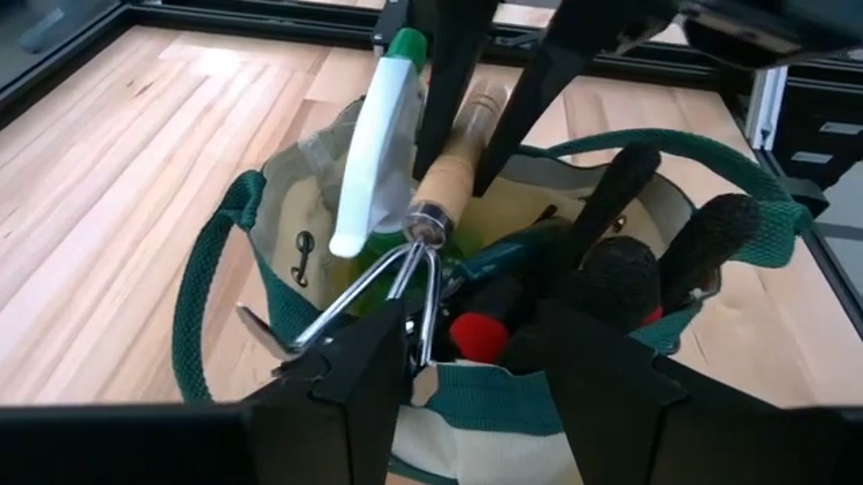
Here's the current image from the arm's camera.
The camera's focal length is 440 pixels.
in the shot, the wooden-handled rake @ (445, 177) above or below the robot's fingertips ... Above.
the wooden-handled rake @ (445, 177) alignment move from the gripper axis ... Left 0.7 cm, then up 2.8 cm.
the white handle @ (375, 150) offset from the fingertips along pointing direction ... 6.9 cm.
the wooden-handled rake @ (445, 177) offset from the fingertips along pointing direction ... 4.5 cm.
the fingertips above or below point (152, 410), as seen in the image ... Above.
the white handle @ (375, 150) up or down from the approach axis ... Up.
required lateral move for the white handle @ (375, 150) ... Left.
